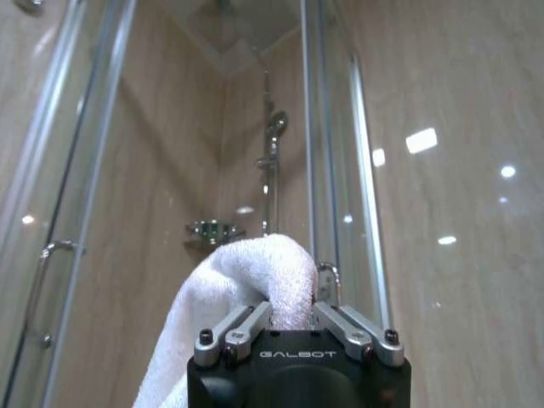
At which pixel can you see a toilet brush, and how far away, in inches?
No toilet brush in view, so I can't say.
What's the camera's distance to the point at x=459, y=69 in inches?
Approximately 40.2 inches.
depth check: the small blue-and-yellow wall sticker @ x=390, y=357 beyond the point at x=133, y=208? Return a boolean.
I can't spot any small blue-and-yellow wall sticker.
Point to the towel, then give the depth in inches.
x=255, y=281, 8.1 inches
